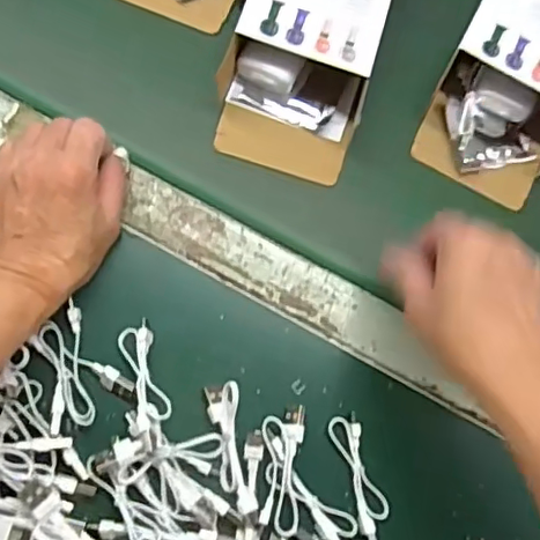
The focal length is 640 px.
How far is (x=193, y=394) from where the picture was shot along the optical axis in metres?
0.406

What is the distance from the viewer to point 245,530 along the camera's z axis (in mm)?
383

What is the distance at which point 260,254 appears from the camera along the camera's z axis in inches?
17.34

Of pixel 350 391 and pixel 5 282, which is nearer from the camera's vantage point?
pixel 5 282

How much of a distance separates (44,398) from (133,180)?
15.1cm

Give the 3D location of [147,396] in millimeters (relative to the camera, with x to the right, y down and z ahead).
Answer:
(-72, 74, 385)

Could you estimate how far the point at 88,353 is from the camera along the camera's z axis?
39.7cm

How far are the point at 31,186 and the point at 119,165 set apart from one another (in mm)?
68

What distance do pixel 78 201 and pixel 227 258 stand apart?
0.356ft

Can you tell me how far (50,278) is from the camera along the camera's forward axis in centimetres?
37.5

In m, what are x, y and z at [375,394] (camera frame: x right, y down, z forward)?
(0.068, 0.080, 0.422)

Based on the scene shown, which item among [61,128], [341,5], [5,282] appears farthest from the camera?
[341,5]

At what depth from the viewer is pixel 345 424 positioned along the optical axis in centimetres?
40.9

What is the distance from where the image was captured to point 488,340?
315mm

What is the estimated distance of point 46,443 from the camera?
0.371 metres

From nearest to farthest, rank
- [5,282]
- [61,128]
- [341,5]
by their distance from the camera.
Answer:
[5,282]
[61,128]
[341,5]

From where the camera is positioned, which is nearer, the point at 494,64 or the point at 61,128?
the point at 61,128

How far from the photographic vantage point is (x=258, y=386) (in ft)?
1.356

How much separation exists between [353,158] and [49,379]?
257mm

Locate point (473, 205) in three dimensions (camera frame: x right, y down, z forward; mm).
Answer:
(152, -48, 476)

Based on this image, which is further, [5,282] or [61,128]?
[61,128]

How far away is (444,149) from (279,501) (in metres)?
0.273

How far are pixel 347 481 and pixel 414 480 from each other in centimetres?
4.3
